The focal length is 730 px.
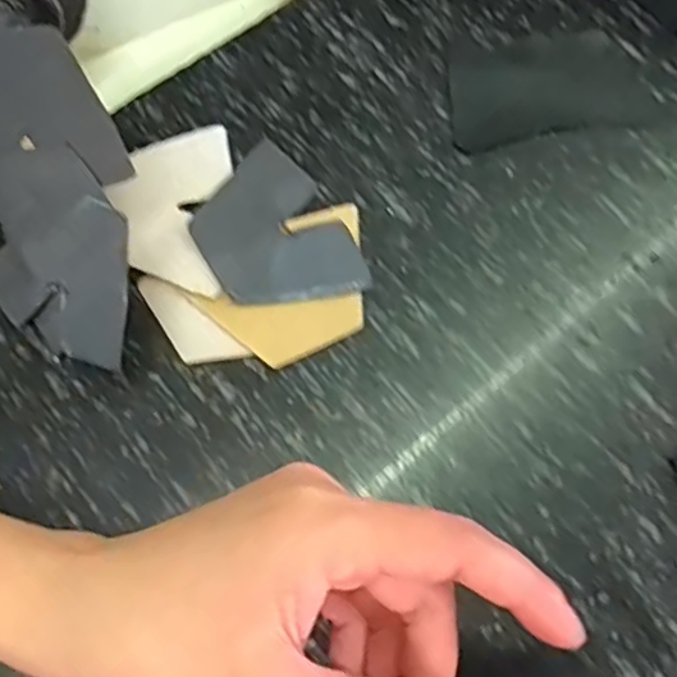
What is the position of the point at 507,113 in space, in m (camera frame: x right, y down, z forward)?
(0.079, -0.105, 0.345)

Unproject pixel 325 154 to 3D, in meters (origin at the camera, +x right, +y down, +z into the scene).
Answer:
(-0.006, -0.084, 0.337)

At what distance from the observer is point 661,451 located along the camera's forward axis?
0.29 meters

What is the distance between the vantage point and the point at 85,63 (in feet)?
1.21

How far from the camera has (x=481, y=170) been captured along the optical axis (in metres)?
0.34

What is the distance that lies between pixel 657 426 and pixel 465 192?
0.13 metres

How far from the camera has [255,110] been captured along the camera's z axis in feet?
1.13

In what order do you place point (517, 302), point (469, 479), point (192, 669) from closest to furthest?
point (192, 669) < point (469, 479) < point (517, 302)

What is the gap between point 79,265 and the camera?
0.29 meters

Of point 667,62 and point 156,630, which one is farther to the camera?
point 667,62

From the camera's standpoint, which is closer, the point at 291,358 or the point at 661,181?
the point at 291,358

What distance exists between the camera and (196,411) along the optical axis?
0.947 feet

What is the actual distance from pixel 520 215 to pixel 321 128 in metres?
0.10

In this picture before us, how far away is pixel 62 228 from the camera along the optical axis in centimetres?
28.7

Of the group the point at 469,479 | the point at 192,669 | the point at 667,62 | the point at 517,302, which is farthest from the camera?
the point at 667,62

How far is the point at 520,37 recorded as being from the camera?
1.192ft

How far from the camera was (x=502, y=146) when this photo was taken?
1.112 feet

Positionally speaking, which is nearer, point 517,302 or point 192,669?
point 192,669

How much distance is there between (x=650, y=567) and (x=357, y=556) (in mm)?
147

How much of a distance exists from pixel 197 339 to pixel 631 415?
178 mm

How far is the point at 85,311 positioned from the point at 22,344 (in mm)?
34

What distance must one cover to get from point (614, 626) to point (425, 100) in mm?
241

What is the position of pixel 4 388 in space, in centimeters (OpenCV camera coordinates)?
(-13.3, 2.0, 28.8)
